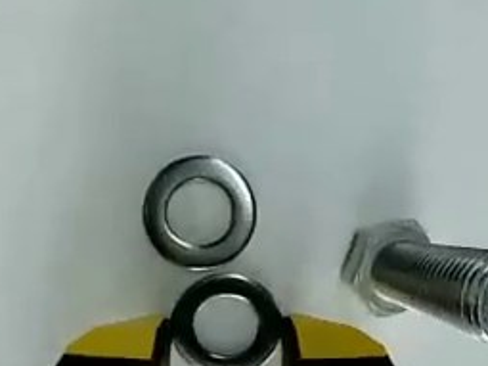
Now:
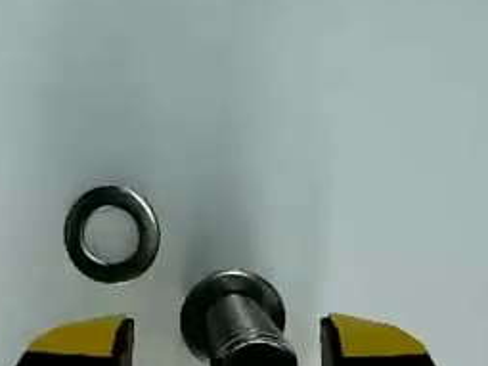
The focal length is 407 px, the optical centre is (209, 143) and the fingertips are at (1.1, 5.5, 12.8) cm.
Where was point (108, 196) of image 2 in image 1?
[197, 168]
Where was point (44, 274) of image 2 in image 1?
[104, 256]
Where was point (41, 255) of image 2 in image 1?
[103, 235]
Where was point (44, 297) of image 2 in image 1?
[101, 282]
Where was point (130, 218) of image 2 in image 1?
[222, 194]
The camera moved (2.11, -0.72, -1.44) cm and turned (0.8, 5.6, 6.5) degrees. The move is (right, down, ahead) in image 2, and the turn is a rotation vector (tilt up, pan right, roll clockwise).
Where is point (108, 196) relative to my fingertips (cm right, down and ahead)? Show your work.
Match in image 1: (197, 168)
Lens distortion: small
Corrected for the turn = (197, 168) rotated by (-0.8, -5.6, -6.5) degrees = (160, 177)
Parallax in x = 160 - 108 = 52 px
Pixels from centre = 160 - 209 = -49 px
Depth = (focal length * move right - pixels from centre * move ahead) / parallax = (407 * 2.11 - (-49) * (-1.44)) / 52 = (858.77 - 70.56) / 52 = 788.21 / 52 = 15.2 cm
Right of the camera = (x - centre x) * depth / focal length = (108 - 209) * 15.2 / 407 = -3.8 cm
Down from the camera = (y - centre y) * depth / focal length = (196 - 143) * 15.2 / 407 = 2.0 cm
From the fingertips = (right, down, depth) - fingertips = (-3.8, 2.0, 15.2) - (1.1, 5.5, 12.8) = (-4.9, -3.5, 2.4) cm
Is that point where the fingertips would close? no
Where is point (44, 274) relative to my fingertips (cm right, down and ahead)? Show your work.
Match in image 1: (104, 256)
Lens distortion: too large to triangulate
Depth: about 14.2 cm
Right of the camera: about -6.3 cm
Down from the camera: about 5.1 cm
From the fingertips = (right, down, depth) - fingertips = (-6.3, 5.1, 14.2) - (1.1, 5.5, 12.8) = (-7.4, -0.4, 1.4) cm
Is that point where the fingertips would close? no
